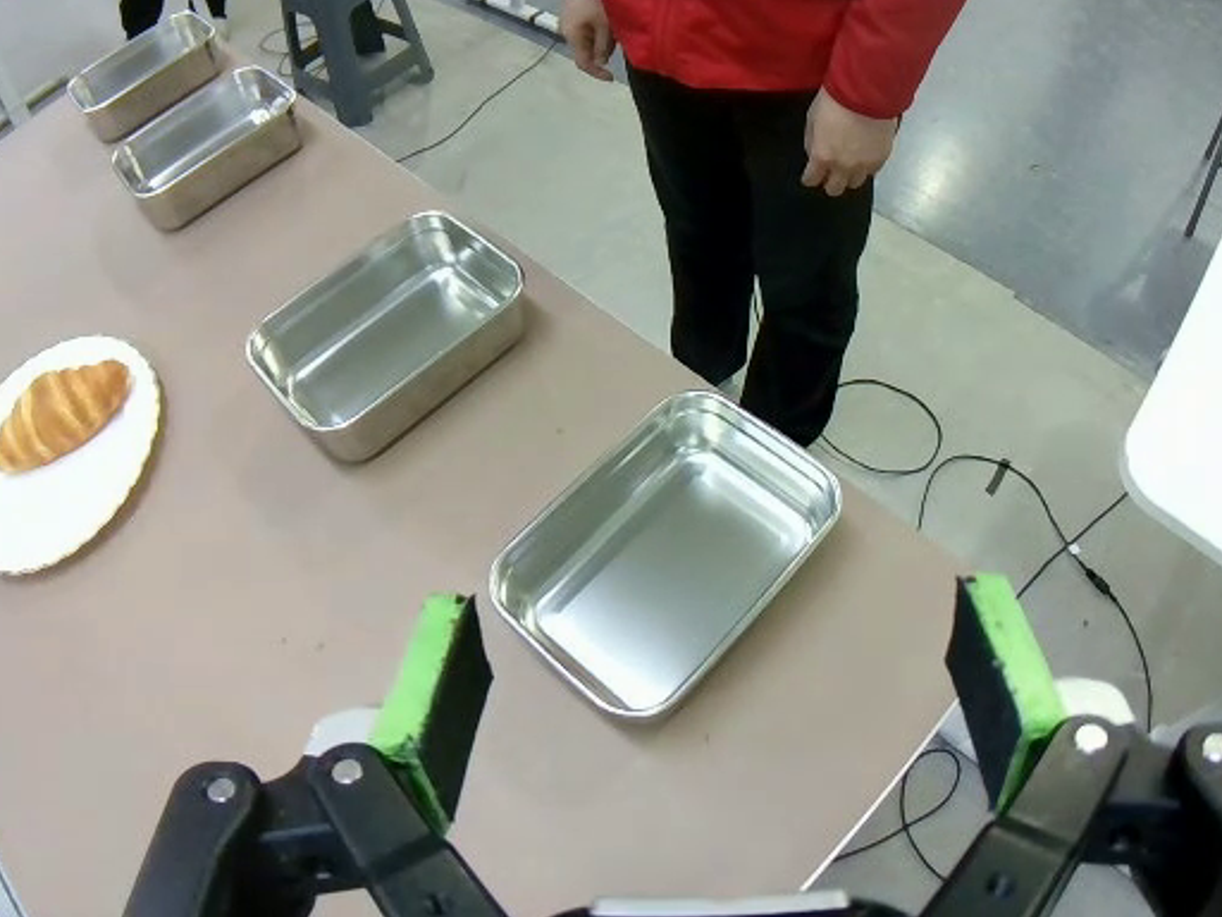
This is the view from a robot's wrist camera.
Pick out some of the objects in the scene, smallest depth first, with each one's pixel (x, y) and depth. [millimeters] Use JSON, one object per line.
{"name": "silver metal tray", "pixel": [652, 564], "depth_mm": 511}
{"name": "silver metal tray", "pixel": [363, 354], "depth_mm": 610}
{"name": "silver metal tray", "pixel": [144, 77], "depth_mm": 800}
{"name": "silver metal tray", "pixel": [237, 127], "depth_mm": 804}

